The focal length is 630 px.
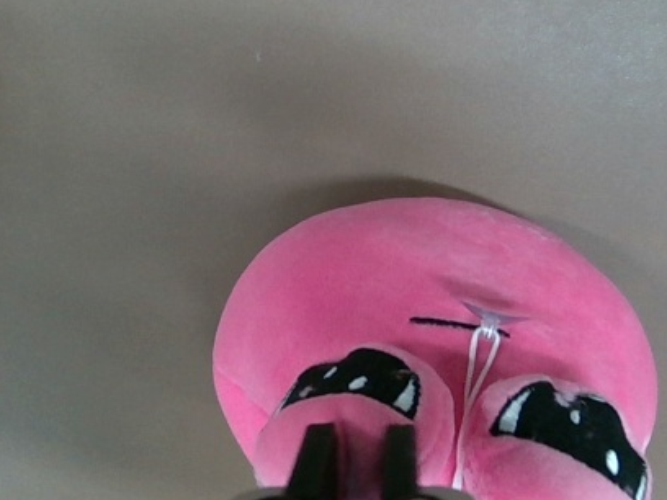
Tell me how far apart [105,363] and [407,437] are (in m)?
0.27

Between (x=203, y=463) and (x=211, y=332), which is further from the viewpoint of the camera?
(x=203, y=463)

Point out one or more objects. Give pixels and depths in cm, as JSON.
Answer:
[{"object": "toy", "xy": [432, 293], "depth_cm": 23.1}]

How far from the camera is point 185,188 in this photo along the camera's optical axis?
1.109 ft

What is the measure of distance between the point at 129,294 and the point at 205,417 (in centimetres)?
8.4

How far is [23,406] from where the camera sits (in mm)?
400

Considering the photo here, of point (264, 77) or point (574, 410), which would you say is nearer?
point (574, 410)

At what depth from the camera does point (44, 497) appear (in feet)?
1.38

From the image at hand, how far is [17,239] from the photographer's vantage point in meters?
0.36

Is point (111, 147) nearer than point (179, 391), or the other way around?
point (111, 147)

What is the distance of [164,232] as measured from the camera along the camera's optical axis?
0.35 m

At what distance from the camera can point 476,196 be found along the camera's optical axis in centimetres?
31.2

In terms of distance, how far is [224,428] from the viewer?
0.38 metres

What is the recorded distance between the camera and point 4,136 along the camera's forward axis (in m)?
0.35

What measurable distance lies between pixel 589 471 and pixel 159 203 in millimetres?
256

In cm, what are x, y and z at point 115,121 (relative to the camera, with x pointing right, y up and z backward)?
(-11.0, 6.6, -33.3)

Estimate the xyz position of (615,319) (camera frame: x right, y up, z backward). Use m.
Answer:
(0.123, -0.030, -0.266)

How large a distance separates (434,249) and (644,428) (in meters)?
0.14
